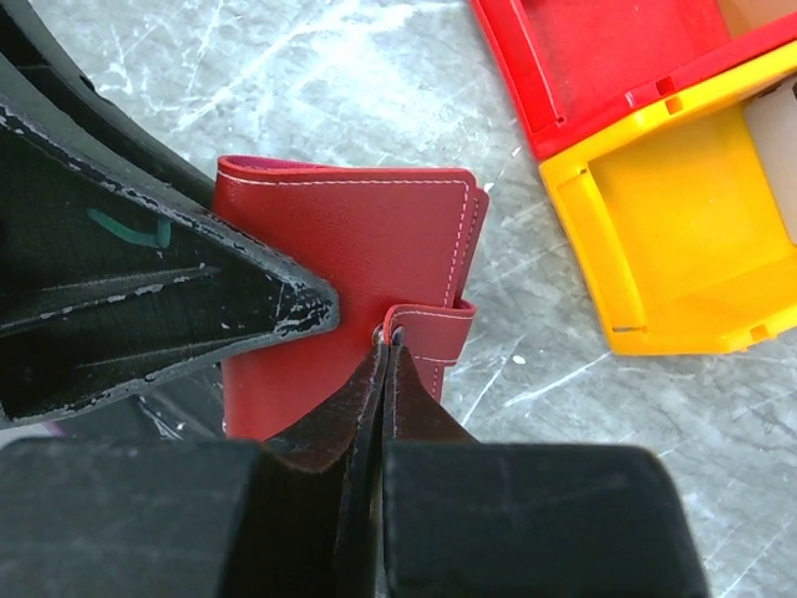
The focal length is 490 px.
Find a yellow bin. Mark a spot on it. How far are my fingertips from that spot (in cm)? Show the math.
Where the fingertips would meet: pixel (390, 357), depth ≈ 14.9 cm
Yellow bin: pixel (674, 217), depth ≈ 29.7 cm
Ahead = object depth − fingertip depth = 29.7 − 14.9 = 14.8 cm
Right of the fingertips ≈ 16.8 cm
Down from the fingertips ≈ -6.7 cm
Distance = √(ahead² + right² + down²) = √(14.8² + 16.8² + (-6.7)²) = 23.4 cm
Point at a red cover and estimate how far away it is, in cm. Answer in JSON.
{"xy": [391, 236], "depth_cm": 13.7}
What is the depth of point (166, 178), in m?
0.13
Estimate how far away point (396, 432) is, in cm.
8.2
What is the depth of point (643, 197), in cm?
29.7
